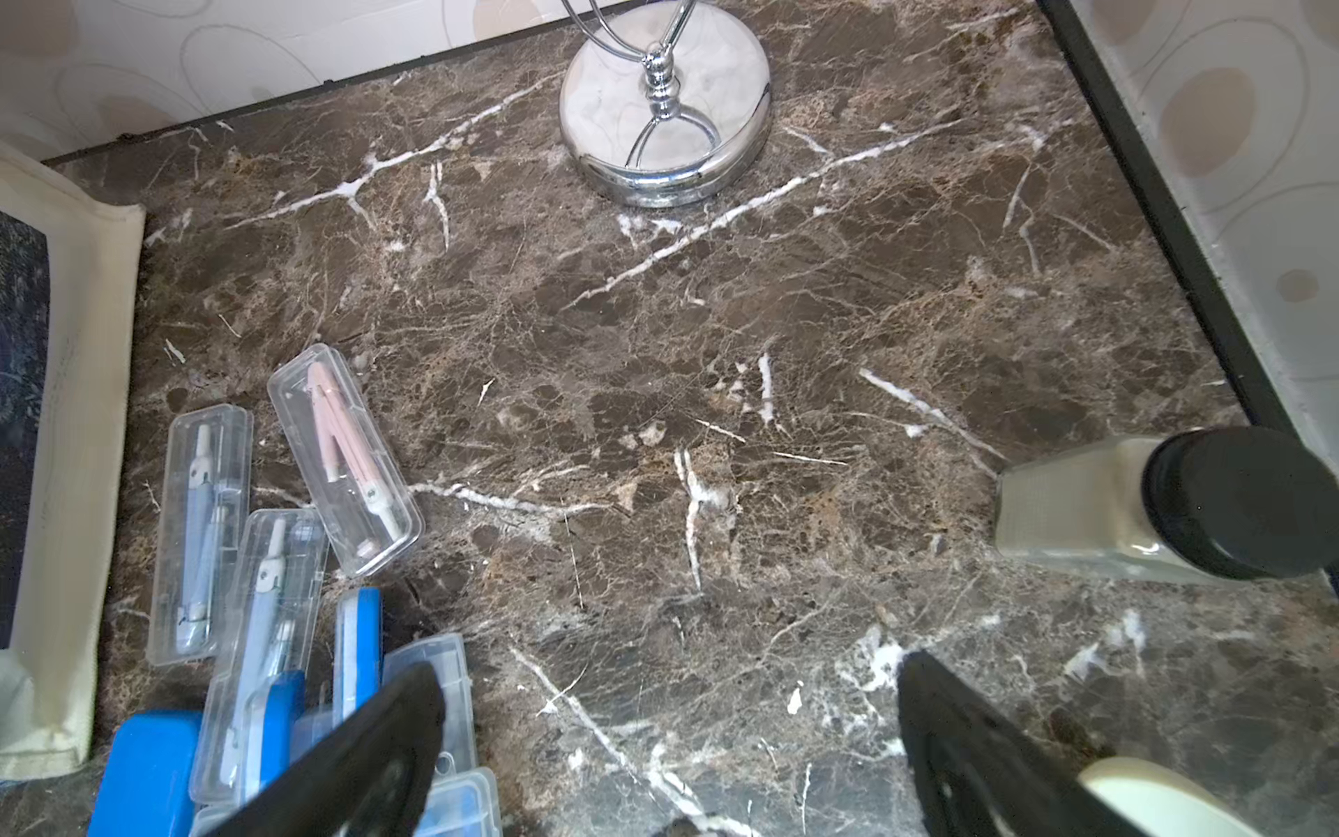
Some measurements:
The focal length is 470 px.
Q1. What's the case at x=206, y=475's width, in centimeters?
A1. approx. 4.9 cm

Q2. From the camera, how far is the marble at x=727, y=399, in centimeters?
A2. approx. 27.1 cm

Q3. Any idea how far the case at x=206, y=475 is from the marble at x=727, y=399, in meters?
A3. approx. 0.321 m

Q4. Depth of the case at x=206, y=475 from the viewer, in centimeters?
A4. approx. 28.7 cm

